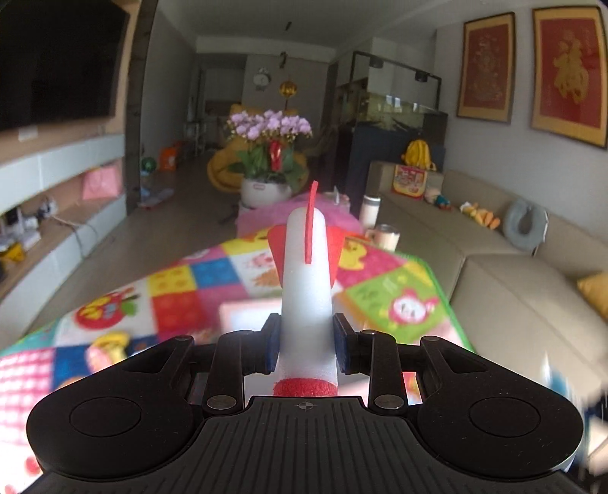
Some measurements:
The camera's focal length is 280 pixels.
Q: More than 1 m between the camera and the spot at (342, 182)? Write 1 for yes and 0 for no.
A: 1
Q: How far from the camera would you say the spot at (293, 239) is?
A: 0.17 m
Q: What's the camera depth reading for the spot at (502, 181)?
A: 1.74 m
Q: How far off is the spot at (72, 170) from whoever took this picture?
A: 1.24 m
Q: How far away does the spot at (202, 99) sit from the point where this was shot?
A: 5.09 m
Q: Compute the depth of the spot at (205, 55) in camera coordinates.
A: 4.47 m
Q: Under 1.3 m from the camera, the spot at (364, 98)? Write 1 for yes and 0 for no.
A: 0
